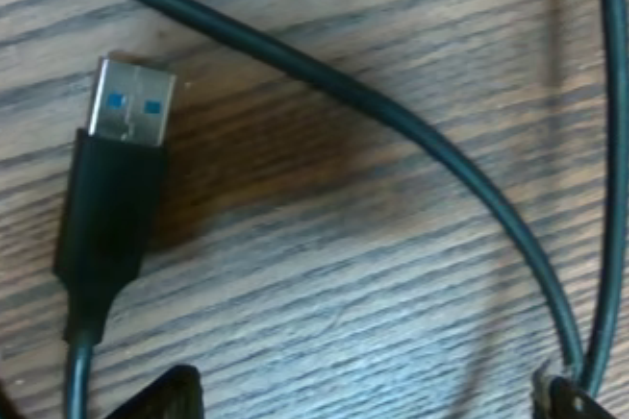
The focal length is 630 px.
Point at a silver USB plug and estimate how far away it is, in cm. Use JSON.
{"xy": [133, 89], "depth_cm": 10.6}
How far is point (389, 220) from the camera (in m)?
0.125
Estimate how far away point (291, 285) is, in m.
0.124
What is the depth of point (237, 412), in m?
0.128
